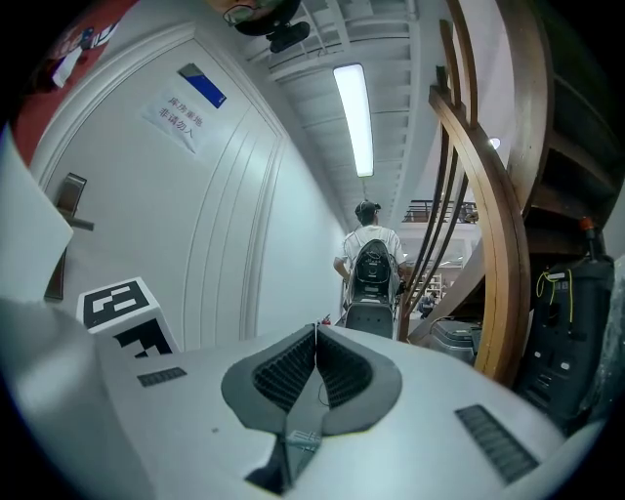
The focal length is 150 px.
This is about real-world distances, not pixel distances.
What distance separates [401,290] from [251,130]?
1711 mm

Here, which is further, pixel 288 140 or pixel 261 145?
pixel 288 140

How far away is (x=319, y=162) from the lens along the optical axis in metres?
2.150

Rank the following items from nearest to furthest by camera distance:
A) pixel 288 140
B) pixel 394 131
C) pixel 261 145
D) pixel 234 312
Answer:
pixel 234 312 < pixel 261 145 < pixel 288 140 < pixel 394 131

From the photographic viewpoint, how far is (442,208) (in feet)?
3.836

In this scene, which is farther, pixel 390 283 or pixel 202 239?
pixel 390 283

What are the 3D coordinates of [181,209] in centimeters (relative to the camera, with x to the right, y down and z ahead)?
(-58.0, -18.0, 50.5)

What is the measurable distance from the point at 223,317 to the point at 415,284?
2.566 m

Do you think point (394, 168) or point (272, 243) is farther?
point (394, 168)

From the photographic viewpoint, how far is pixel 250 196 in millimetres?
893

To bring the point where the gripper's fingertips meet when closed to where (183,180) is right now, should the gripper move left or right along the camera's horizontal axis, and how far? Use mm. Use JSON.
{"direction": "left", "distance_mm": 578}

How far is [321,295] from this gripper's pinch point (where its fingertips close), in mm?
2287

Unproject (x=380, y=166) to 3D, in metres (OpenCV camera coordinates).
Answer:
(1.101, -1.391, 2.121)

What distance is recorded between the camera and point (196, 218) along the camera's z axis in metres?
0.581

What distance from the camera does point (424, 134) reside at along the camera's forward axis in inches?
50.47

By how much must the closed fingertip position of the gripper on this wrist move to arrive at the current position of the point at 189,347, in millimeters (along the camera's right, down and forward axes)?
(-584, 409, 397)

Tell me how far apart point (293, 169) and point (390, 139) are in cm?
143.6

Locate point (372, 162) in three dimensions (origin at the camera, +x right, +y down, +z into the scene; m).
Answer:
(0.753, -1.127, 1.649)

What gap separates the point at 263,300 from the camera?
102.8 centimetres

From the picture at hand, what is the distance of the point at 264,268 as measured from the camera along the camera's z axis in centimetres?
104.8

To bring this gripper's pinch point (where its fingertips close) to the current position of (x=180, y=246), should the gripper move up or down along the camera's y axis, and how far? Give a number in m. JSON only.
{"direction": "up", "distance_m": 0.070}

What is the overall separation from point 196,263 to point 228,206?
1.151 feet

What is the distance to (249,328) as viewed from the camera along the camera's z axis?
867mm

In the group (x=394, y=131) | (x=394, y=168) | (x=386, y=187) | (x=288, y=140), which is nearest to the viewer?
(x=288, y=140)

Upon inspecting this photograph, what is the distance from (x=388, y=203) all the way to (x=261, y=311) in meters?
3.391

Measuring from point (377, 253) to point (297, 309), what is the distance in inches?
39.67

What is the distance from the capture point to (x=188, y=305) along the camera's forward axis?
535mm
